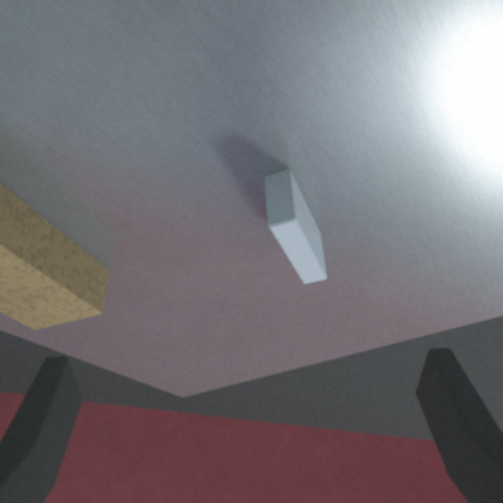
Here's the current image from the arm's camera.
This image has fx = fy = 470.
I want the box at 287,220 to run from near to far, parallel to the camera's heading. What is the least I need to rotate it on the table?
20 degrees
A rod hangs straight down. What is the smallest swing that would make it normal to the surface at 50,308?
0 degrees
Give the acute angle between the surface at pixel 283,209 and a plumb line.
0 degrees
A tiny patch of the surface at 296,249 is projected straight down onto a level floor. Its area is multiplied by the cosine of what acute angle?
0 degrees
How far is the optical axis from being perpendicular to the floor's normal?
35 degrees
